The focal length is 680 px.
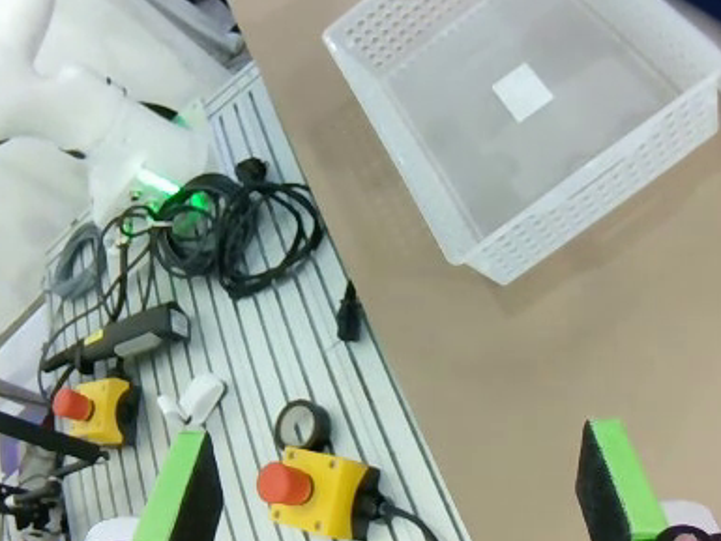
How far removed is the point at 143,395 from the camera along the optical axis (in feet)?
2.805

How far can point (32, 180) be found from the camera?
2005mm

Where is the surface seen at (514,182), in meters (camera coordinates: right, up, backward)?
(0.116, 0.067, -0.506)

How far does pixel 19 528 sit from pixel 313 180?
652 mm

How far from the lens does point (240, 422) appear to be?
0.751 m

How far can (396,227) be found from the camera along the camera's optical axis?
0.556m

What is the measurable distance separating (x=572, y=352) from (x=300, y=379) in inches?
14.38

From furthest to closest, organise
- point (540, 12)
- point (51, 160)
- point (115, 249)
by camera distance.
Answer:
point (51, 160) > point (115, 249) > point (540, 12)

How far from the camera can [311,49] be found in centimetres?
71.4

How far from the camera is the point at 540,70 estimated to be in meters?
0.530

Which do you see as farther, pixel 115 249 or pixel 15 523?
pixel 115 249

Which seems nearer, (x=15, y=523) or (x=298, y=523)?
(x=298, y=523)

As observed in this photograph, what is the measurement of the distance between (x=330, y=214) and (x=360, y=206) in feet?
0.101

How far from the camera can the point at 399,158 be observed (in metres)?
0.488

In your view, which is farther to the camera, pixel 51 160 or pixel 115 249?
pixel 51 160

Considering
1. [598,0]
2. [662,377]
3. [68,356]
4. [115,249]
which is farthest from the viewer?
[115,249]

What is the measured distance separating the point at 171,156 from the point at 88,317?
0.283 meters

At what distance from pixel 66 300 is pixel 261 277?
44.7 cm

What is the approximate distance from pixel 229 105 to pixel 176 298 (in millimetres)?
311

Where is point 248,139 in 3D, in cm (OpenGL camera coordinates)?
(-15.9, 18.4, -94.0)

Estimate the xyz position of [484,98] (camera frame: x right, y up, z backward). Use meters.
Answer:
(0.103, 0.144, -0.553)

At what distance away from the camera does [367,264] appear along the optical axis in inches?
21.91

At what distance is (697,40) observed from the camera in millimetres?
377
